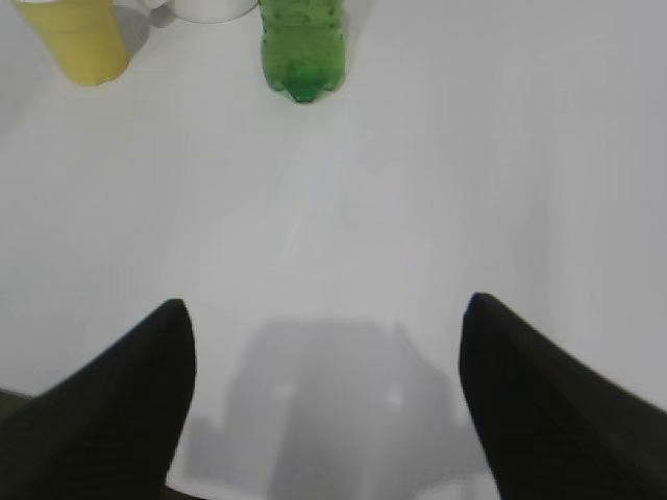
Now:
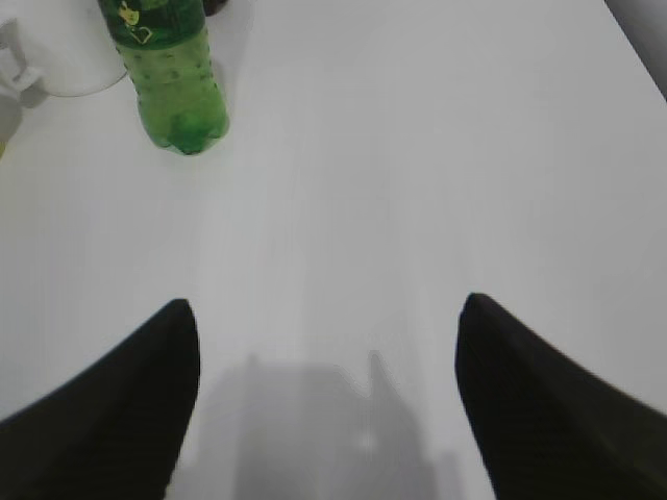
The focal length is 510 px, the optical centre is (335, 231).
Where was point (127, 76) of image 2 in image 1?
[257, 10]
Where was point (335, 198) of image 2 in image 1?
[439, 178]
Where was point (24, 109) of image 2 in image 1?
[151, 27]
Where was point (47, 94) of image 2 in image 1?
[176, 16]
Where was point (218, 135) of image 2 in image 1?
[332, 89]
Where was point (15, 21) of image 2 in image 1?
out of view
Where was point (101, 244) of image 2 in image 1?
[202, 177]
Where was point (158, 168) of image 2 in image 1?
[268, 111]
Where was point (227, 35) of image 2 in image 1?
out of view
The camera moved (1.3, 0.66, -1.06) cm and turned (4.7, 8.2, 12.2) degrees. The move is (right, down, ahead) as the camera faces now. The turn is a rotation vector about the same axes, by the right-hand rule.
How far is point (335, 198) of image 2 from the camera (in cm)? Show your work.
Match in image 1: (439, 178)
Lens distortion: small
Without the rotation = (439, 178) rotated by (-4.7, -8.2, -12.2) degrees = (356, 208)
Disparity in x = 356 - 335 = 21 px
Pixels from centre = 356 - 335 = 21 px
Depth = (focal length * move right - pixels from centre * move ahead) / disparity = (510 * 1.3 - 21 * (-1.06)) / 21 = (663 - (-22.26)) / 21 = 685.26 / 21 = 32.6 cm
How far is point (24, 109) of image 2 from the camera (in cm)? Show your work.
Match in image 1: (151, 27)
Lens distortion: small
Without the rotation = (151, 27) rotated by (-4.7, -8.2, -12.2) degrees = (33, 114)
Disparity in x = 33 - 24 = 9 px, too small to triangulate
Depth ≈ 37.2 cm
